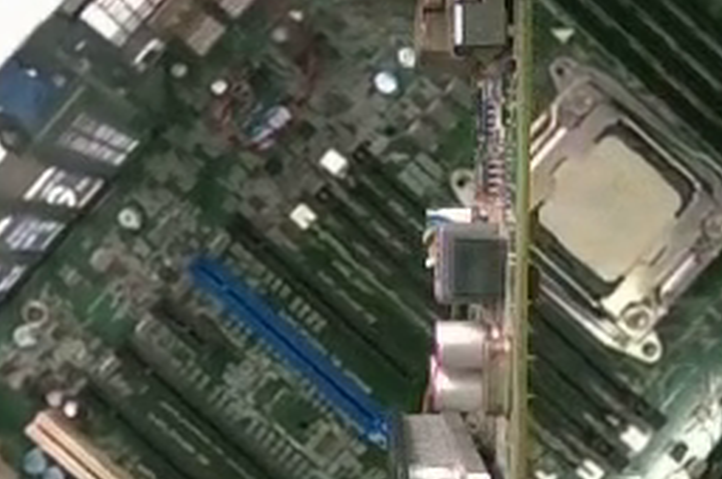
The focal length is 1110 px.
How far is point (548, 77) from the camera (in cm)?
41.3
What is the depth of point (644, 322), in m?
0.41
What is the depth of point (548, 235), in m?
0.41
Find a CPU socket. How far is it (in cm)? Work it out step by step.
Position in the image: (638, 212)
Opposite edges: (542, 288), (679, 127)
Span in the image = √((679 - 542)² + (288 - 127)²) = 211 px
True span ≈ 7.8 cm
Depth = focal length · true span / span in the image = 1110 · 7.8 / 211 = 41.0 cm
